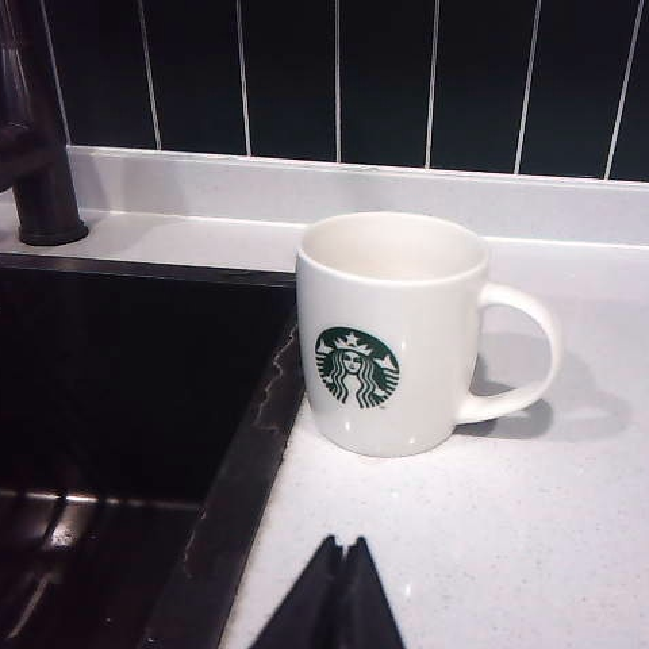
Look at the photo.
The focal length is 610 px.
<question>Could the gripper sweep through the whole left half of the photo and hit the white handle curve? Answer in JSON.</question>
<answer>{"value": "no"}</answer>
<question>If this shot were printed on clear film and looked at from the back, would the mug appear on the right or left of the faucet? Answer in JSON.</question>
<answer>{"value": "left"}</answer>
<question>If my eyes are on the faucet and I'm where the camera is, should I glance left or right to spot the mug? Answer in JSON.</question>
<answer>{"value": "right"}</answer>
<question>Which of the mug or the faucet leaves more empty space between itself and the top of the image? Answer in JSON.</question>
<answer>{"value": "the mug"}</answer>
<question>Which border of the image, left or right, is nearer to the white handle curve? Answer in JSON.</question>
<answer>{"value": "right"}</answer>
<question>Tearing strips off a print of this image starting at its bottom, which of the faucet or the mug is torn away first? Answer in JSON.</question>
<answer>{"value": "the mug"}</answer>
